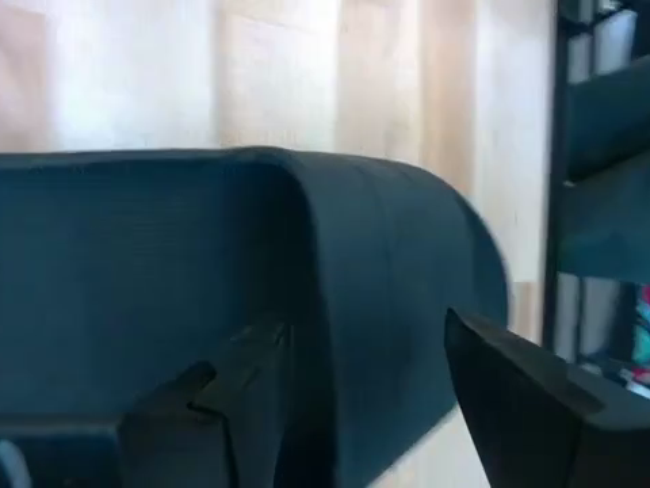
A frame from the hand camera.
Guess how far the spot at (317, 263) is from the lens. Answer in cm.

8.7 cm

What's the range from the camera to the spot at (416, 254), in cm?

11.0 cm

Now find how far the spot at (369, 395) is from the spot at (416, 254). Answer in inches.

1.4 in

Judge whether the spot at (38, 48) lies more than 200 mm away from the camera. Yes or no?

no

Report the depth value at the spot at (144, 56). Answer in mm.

121 mm

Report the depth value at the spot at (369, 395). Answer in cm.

9.4 cm

